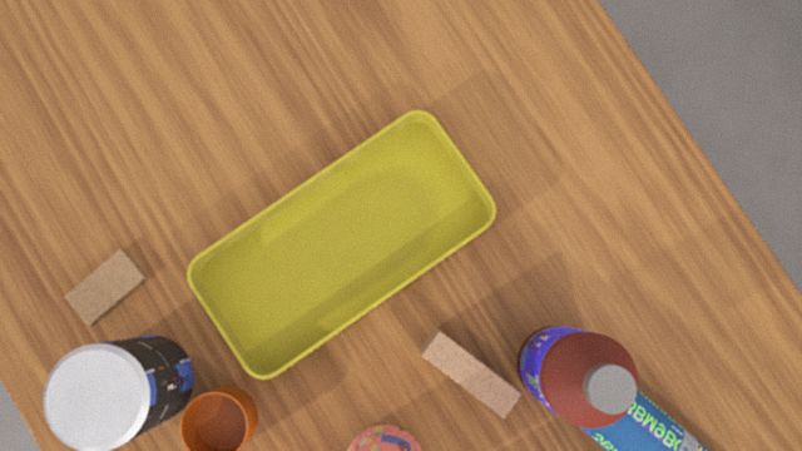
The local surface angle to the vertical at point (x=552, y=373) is 31°.
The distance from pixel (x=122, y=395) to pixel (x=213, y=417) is 115 mm.
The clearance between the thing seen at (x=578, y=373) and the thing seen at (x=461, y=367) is 9 mm.
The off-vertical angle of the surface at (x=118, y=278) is 90°.
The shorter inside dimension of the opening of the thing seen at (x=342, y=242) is 112 mm.
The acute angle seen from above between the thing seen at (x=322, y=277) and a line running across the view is 35°.
